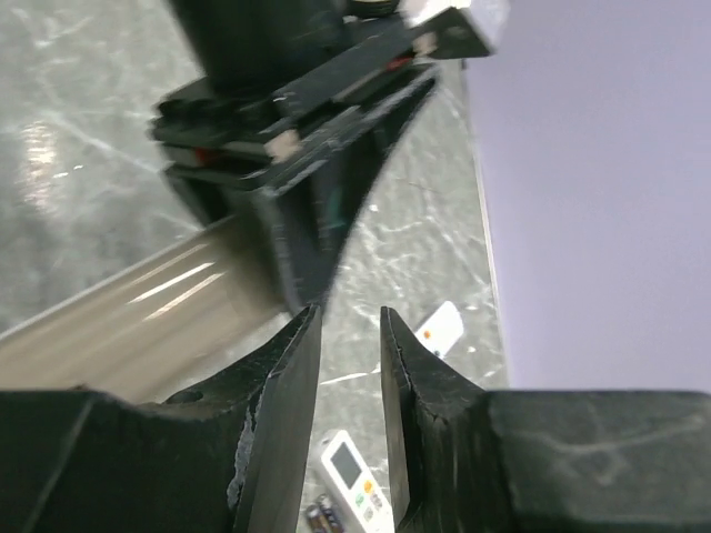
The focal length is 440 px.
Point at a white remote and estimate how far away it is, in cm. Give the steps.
Pixel: (349, 480)
Endpoints: (333, 497), (372, 476)
Size in pixels = √((372 − 333)² + (497 − 476)²) = 44 px
Actual size ≈ 4.0 cm
Distance = focal length × actual size ÷ size in pixels = 440 × 4.0 ÷ 44 = 40.0 cm
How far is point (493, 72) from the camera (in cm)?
74.0
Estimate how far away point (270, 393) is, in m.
0.079
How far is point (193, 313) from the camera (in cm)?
15.7
